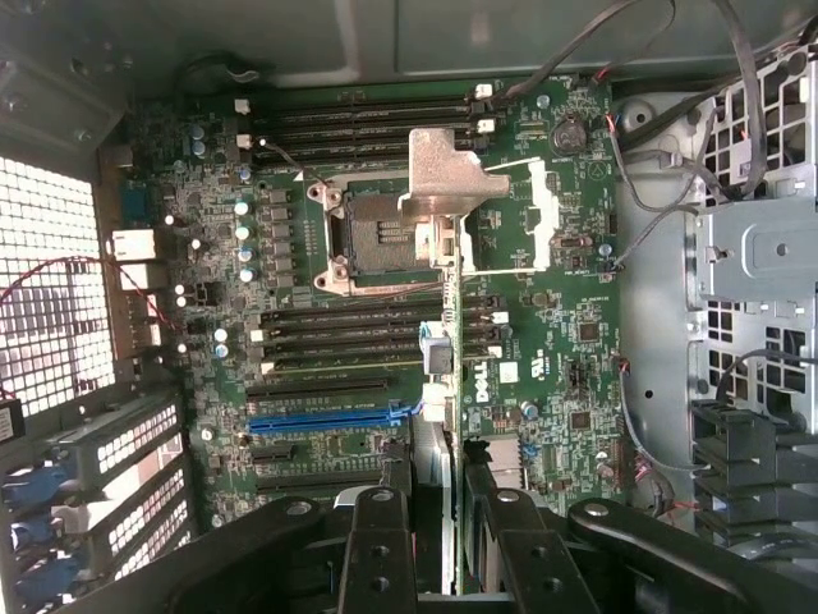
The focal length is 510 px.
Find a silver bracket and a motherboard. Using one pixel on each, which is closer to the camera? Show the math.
Silver bracket: at (757, 246), depth ≈ 24.2 cm
Motherboard: at (302, 291), depth ≈ 31.8 cm
Depths: 24.2 < 31.8
Answer: silver bracket
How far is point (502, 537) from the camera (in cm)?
9.2
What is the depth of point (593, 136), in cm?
31.6
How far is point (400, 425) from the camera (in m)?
0.325
